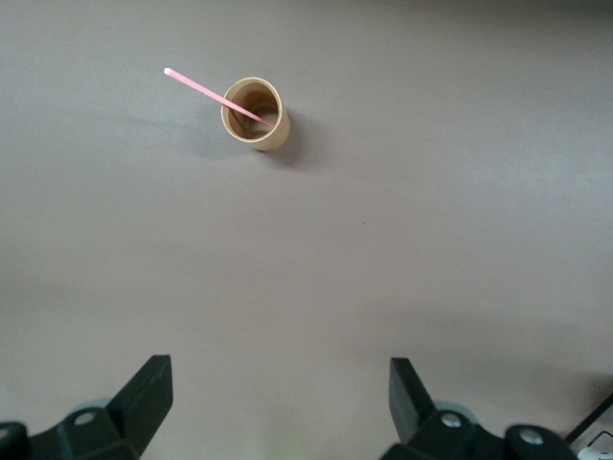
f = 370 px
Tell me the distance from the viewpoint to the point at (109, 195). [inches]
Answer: About 24.5 inches
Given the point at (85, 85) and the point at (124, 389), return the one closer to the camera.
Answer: The point at (124, 389)
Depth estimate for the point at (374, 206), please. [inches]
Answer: About 24.0 inches
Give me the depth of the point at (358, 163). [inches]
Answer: About 23.7 inches
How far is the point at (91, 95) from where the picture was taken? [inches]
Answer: About 23.7 inches
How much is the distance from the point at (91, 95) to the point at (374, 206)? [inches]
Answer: About 19.7 inches
